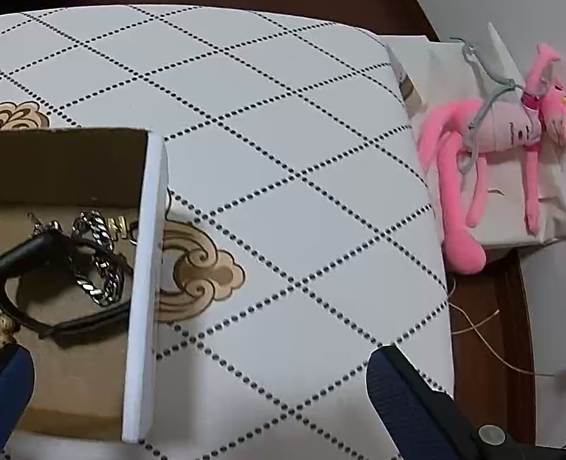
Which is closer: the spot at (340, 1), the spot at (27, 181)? the spot at (27, 181)
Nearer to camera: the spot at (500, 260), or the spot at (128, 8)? the spot at (128, 8)
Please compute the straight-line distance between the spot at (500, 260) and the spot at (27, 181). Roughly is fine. 86 centimetres
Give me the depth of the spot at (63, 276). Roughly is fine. 19 centimetres
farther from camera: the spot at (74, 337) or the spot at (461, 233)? the spot at (461, 233)
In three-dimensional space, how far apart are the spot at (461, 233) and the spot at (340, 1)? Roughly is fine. 90 centimetres
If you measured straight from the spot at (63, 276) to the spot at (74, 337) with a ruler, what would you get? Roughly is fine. 3 centimetres
